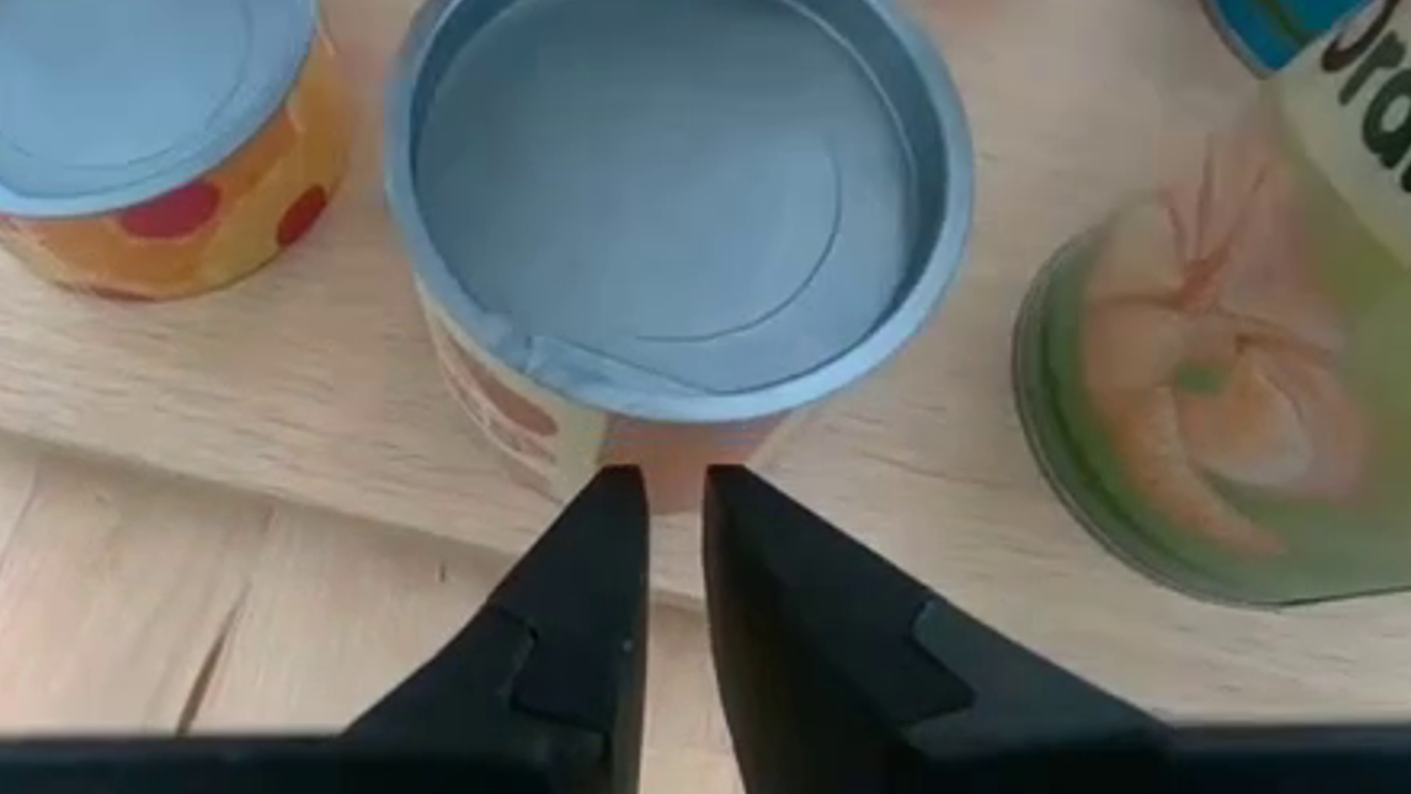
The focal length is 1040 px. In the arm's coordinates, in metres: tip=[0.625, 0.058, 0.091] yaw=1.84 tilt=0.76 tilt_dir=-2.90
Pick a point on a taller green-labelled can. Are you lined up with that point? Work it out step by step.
Taller green-labelled can: at (1316, 334)
Going straight down, the gripper lands at: (654, 596)
Error right in the image ≈ 0.063 m
Error up in the image ≈ 0.018 m
Image right, in the arm's axes = (cos(yaw), sin(yaw)) = (cos(1.84), sin(1.84)) = (-0.266, 0.964)
Image up, in the arm's axes = (-sin(yaw), cos(yaw)) = (-0.964, -0.266)
Move = error right × image right + error up × image up = 0.063 × (-0.266, 0.964) + 0.018 × (-0.964, -0.266) = (-0.034, 0.056) m
Target = tip + move = (0.625, 0.058) + (-0.034, 0.056) = (0.591, 0.114) m
Distance to move = √((-0.034)² + 0.056²) = 0.066 m
Lined up (within 0.02 m)? 0.066 ≥ 0.02, so no
